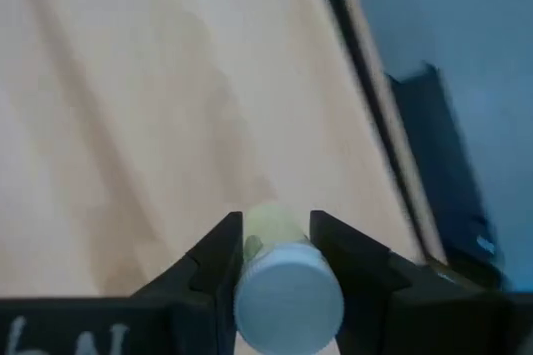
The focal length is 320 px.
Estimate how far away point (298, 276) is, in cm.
7.4
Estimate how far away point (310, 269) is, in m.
0.074
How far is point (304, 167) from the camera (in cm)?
26.1
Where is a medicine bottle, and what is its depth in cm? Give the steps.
Position in the image: (287, 285)
Opposite edges: (239, 278), (336, 278)
Apparent size = 336 − 239 = 97 px
Physical size ≈ 2.2 cm
Distance from the camera = focal length × physical size ÷ apparent size = 320 × 2.2 ÷ 97 = 7.3 cm
